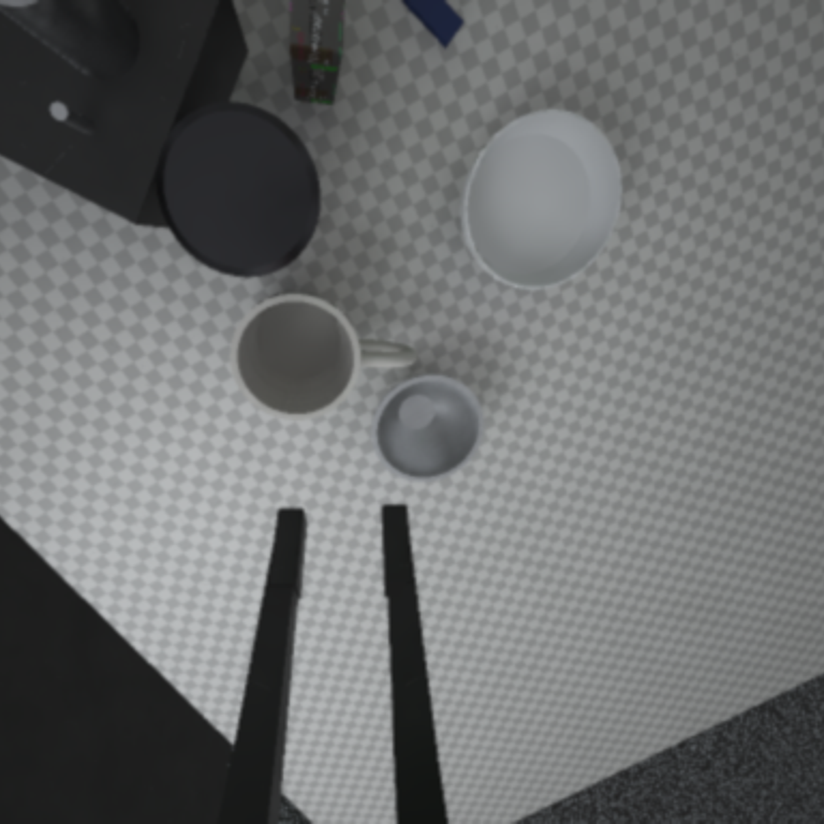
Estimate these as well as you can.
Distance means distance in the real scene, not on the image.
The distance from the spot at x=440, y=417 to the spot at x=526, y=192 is 6.6 inches.
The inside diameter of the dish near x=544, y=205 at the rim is 4.0 inches.
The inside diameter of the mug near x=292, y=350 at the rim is 2.6 inches.
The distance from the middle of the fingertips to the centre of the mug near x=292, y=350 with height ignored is 0.8 inches.
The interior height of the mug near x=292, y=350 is 2.4 inches.
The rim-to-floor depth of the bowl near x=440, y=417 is 1.5 inches.
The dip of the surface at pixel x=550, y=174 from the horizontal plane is 0 degrees.
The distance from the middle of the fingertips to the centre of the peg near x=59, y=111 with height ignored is 6.3 inches.
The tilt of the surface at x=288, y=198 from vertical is 90 degrees.
